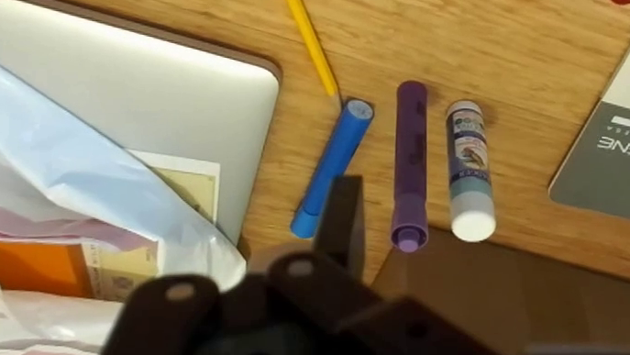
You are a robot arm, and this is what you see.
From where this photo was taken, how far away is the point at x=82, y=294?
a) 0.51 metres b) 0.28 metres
a
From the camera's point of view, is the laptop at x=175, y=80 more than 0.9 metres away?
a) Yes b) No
b
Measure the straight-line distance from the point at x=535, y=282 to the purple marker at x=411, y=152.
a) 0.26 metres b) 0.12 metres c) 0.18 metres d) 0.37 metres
c
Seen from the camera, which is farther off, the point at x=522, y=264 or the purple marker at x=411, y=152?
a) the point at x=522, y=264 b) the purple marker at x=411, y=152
a
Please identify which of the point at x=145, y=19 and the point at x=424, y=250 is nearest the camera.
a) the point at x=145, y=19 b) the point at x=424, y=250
a
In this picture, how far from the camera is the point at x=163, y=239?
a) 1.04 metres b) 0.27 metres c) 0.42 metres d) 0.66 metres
c
